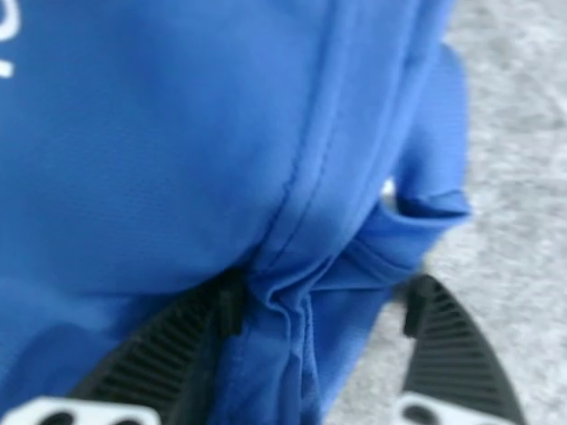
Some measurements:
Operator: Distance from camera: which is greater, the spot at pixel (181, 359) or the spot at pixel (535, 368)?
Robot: The spot at pixel (535, 368).
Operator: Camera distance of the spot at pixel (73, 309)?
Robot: About 4.8 inches.
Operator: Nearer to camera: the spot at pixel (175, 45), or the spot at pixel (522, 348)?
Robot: The spot at pixel (175, 45).
